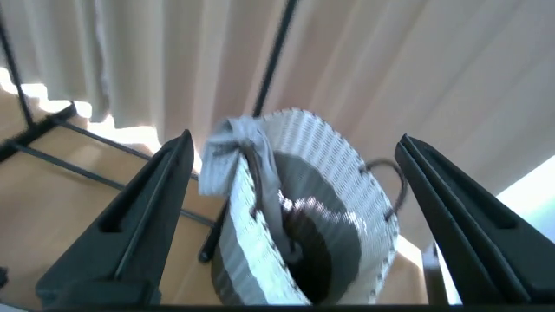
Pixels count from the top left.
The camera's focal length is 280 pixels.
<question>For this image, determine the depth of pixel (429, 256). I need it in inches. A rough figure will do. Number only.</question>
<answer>42</answer>
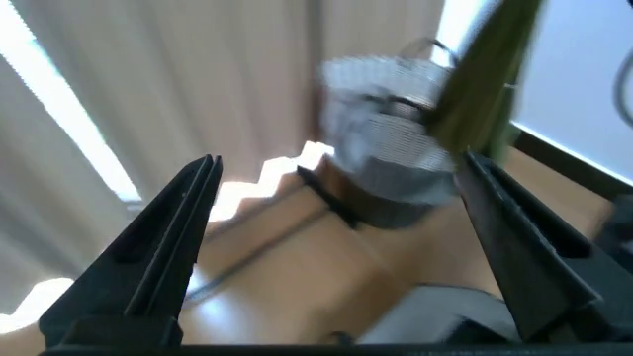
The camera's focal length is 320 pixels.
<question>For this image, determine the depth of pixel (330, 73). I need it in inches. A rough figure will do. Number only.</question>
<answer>39</answer>
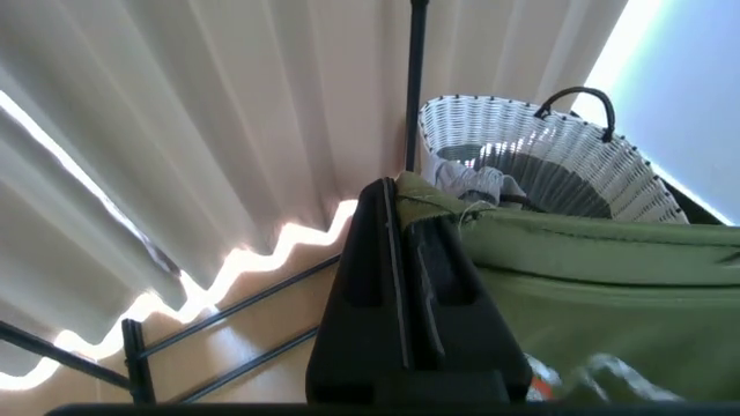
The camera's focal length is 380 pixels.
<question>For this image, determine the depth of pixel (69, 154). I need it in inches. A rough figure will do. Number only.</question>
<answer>24</answer>
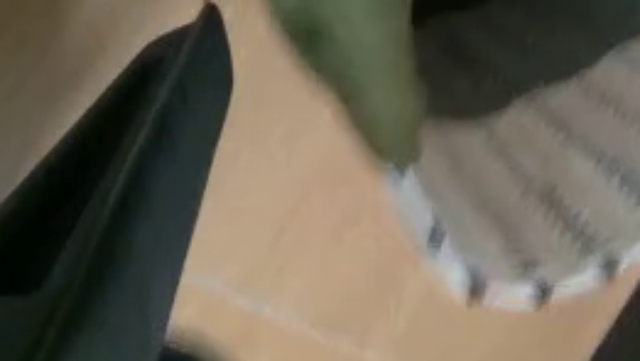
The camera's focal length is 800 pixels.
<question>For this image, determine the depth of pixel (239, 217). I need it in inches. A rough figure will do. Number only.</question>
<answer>30</answer>
